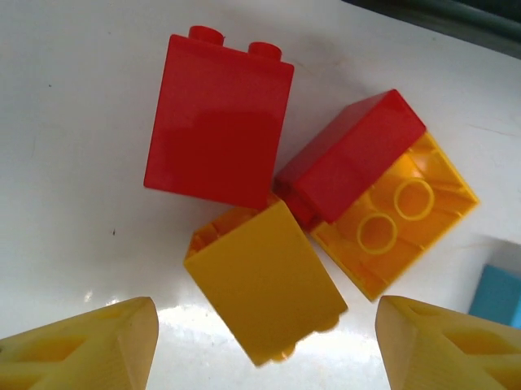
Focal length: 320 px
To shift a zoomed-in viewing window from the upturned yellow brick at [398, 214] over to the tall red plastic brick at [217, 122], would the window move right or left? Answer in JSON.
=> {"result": "left"}
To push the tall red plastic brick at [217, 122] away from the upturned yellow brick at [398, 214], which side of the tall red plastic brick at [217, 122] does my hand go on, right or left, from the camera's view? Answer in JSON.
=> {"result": "right"}
